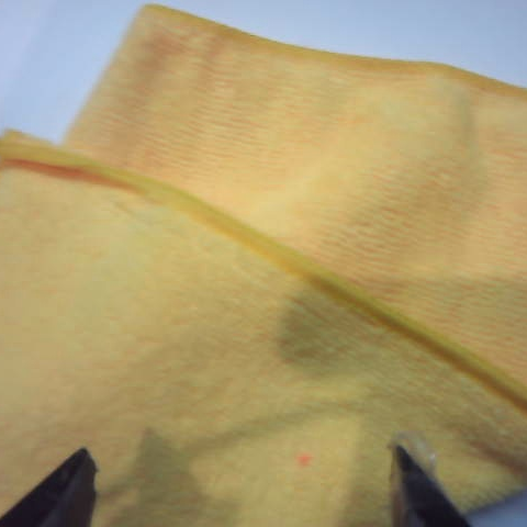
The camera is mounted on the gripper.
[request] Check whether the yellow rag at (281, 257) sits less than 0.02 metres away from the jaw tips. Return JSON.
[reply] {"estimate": false}
